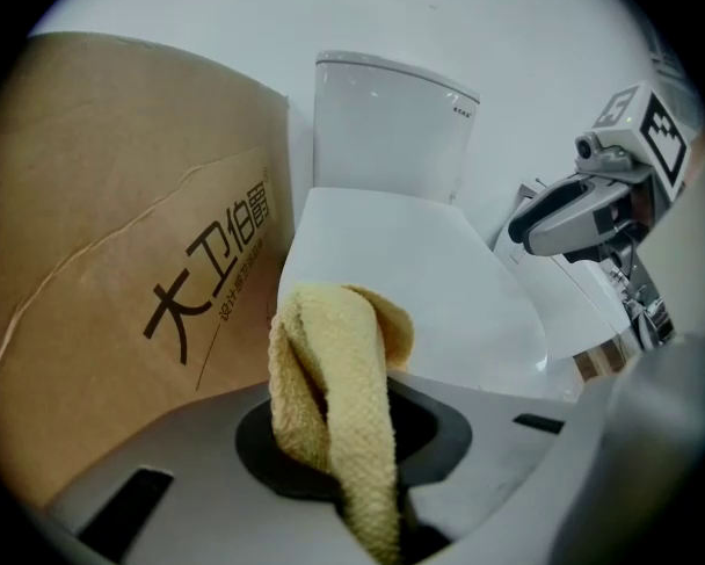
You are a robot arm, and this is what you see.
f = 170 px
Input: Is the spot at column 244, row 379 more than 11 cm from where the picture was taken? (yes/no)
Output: Yes
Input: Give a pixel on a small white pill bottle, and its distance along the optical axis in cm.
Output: No small white pill bottle in view, so I can't say.
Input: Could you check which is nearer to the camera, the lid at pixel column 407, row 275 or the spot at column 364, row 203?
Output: Should be the lid at pixel column 407, row 275.
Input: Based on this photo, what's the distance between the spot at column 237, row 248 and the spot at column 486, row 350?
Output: Looks like 36.3 cm.
